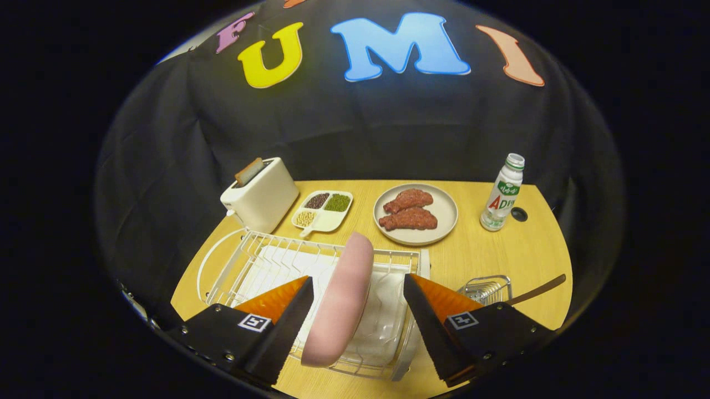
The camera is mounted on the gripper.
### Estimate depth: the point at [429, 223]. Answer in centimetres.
approximately 36.0 cm

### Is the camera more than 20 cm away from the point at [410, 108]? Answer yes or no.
yes

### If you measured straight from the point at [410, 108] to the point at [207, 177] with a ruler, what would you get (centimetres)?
approximately 100.1 cm

